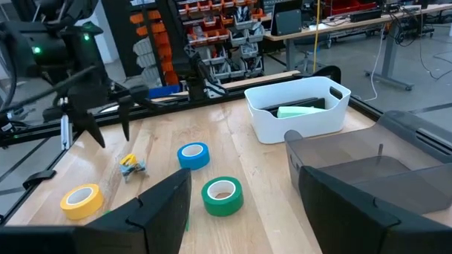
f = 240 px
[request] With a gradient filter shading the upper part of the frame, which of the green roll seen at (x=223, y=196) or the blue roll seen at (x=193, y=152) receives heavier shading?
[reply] The blue roll.
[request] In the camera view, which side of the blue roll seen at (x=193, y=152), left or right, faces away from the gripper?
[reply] Left.
